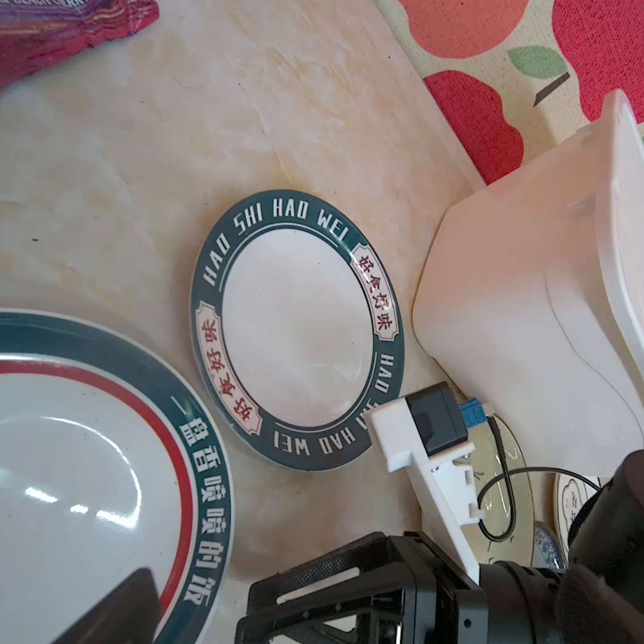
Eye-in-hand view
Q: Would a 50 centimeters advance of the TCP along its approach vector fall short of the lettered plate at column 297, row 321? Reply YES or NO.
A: NO
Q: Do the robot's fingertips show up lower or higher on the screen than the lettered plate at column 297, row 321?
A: lower
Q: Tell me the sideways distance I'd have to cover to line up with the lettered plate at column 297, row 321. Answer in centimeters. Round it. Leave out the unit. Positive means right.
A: -4
